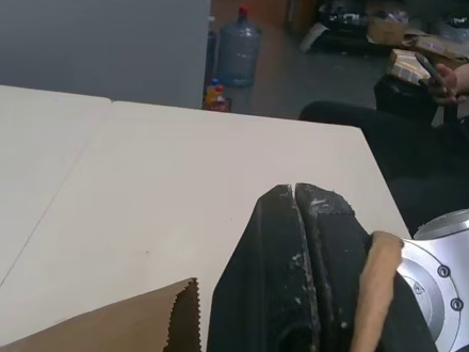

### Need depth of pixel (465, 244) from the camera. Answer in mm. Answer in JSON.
{"answer_mm": 190}

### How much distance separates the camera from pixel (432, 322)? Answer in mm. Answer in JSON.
{"answer_mm": 181}

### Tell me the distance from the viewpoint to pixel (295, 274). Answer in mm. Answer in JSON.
{"answer_mm": 62}

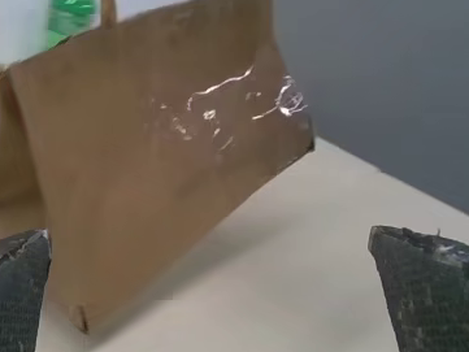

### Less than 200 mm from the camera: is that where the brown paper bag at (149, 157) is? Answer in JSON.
{"answer": false}

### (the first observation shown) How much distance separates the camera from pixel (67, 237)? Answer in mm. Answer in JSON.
{"answer_mm": 409}

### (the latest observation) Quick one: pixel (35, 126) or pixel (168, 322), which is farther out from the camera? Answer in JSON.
{"answer": "pixel (168, 322)"}

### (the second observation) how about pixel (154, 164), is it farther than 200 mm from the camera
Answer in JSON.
{"answer": true}

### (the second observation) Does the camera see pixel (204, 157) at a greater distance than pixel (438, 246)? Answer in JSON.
{"answer": true}

